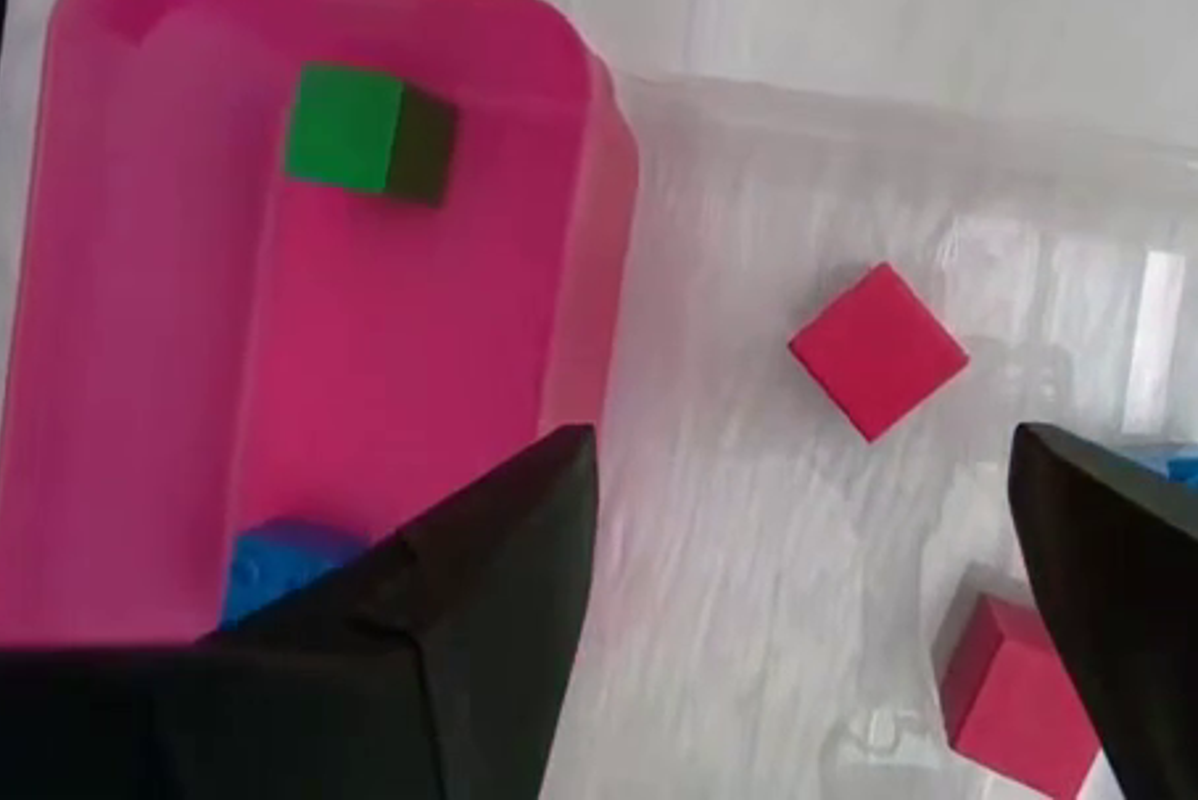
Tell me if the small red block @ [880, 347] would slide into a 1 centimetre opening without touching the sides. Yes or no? No.
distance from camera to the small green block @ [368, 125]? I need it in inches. Maybe 8.6 inches.
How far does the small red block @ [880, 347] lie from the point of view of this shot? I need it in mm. The small red block @ [880, 347] sits about 199 millimetres away.
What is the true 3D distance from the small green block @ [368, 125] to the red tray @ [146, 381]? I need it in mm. ~92 millimetres
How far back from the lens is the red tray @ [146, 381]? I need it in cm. Close to 22.8 centimetres.
